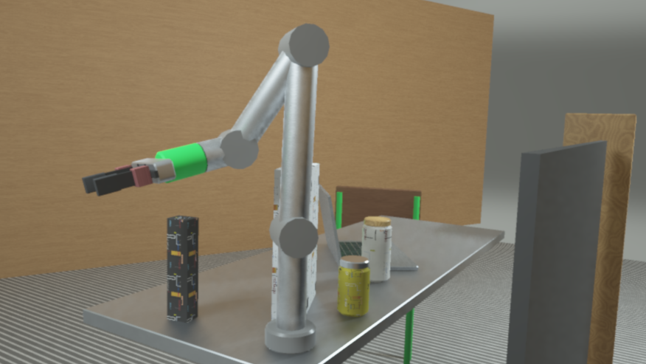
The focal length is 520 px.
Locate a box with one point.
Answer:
(182,268)

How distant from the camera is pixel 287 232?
853 millimetres

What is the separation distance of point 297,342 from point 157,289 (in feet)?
1.502

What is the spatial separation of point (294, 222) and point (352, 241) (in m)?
0.863

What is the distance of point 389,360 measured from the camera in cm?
260.3

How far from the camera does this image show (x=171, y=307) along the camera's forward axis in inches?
39.64

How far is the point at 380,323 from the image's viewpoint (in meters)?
1.042

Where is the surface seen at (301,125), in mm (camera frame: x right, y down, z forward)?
(-35, -92, 851)

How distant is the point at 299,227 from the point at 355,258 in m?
0.258

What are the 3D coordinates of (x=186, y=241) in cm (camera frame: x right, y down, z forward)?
(-25.4, 11.2, 98.0)

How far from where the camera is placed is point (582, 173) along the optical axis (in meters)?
1.079

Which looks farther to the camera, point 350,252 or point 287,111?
point 350,252

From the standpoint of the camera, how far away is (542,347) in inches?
29.16

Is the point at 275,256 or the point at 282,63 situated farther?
the point at 275,256

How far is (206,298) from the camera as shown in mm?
1137

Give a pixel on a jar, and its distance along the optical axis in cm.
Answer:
(377, 246), 128.1 cm

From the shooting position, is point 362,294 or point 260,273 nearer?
point 362,294

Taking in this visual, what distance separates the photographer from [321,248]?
1633mm

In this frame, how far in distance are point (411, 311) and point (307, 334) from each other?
4.634ft
